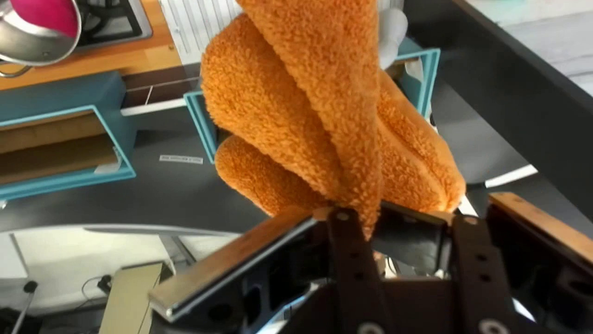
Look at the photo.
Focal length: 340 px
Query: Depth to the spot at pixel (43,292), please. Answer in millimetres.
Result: 1545 millimetres
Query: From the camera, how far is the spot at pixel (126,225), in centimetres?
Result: 36.0 centimetres
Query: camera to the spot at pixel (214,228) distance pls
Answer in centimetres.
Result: 41.5 centimetres
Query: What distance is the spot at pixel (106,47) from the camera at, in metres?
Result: 0.432 metres
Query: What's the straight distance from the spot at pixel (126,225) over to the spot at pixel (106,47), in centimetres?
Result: 23.4 centimetres
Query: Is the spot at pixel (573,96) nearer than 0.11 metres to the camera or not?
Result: Nope
